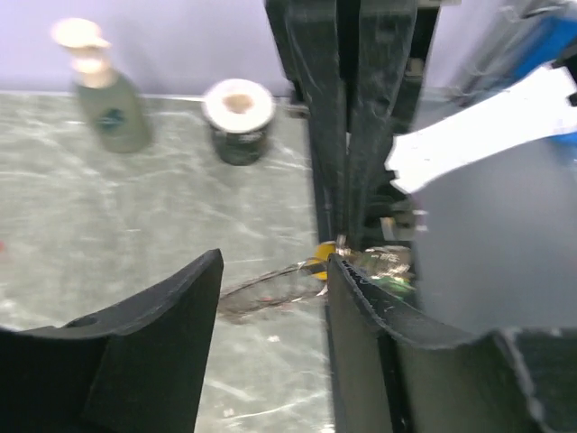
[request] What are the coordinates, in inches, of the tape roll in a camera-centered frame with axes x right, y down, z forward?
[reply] (-2.9, -6.5, 20.5)
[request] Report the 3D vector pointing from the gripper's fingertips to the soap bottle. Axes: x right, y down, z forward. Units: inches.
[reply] (-9.4, -7.1, 13.1)
